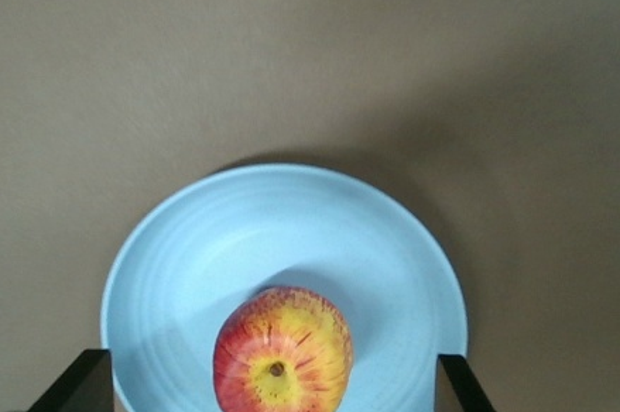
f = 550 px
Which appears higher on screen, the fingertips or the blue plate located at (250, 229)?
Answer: the blue plate located at (250, 229)
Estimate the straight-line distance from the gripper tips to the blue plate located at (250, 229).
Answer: ~14.0 cm
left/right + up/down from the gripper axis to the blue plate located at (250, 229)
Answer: left by 2.2 cm, up by 2.3 cm
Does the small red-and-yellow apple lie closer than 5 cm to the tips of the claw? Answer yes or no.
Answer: no
